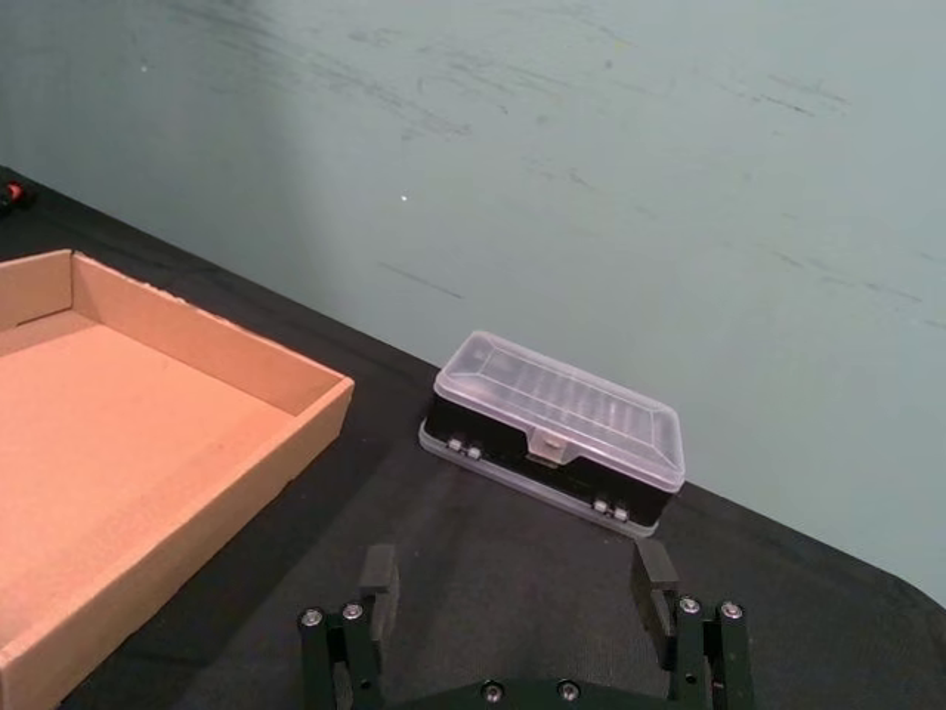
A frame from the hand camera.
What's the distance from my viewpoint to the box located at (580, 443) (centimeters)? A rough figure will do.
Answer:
33 cm
